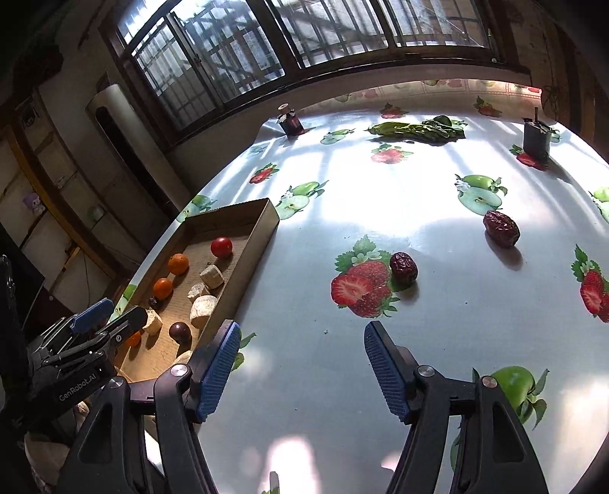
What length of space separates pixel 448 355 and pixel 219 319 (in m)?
0.20

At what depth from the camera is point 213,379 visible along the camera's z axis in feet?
0.25

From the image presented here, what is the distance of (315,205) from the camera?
31.9 cm

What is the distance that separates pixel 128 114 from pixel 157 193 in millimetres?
773

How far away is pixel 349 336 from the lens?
18.0 cm

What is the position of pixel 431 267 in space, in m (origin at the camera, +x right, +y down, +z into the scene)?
(0.119, 0.005, 0.189)

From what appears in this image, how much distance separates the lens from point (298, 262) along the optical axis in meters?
0.26

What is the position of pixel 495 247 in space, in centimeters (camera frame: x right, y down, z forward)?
(19.0, -1.4, 16.9)

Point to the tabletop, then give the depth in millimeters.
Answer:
[305, 266], 252 millimeters

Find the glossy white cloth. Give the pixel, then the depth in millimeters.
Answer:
(438, 342), 146 millimeters

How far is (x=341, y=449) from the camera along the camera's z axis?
122 mm

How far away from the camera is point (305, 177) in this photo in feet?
1.28

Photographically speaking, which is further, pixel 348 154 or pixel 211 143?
pixel 211 143

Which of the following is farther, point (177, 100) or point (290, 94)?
point (177, 100)

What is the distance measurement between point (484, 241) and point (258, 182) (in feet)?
1.36

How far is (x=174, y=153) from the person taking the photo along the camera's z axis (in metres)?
1.69

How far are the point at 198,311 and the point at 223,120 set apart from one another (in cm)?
159.1

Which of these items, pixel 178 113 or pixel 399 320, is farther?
pixel 178 113

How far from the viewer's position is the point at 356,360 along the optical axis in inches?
6.49
